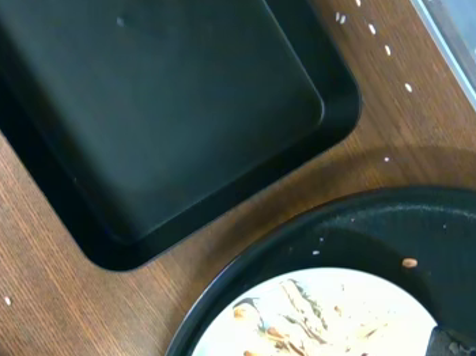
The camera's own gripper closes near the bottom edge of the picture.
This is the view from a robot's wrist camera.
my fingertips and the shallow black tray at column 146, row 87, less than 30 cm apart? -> Yes.
